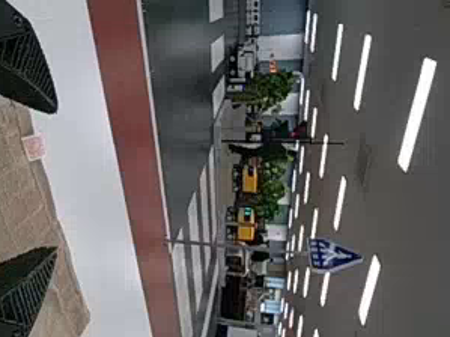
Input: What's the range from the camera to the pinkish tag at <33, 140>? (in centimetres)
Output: Maybe 33.5 cm.
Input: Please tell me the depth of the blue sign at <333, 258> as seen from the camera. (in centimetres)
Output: The depth is 317.4 cm.
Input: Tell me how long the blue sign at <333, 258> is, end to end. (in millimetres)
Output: About 501 mm.
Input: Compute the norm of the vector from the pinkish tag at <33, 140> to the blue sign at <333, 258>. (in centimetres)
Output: Straight line: 338.7 cm.
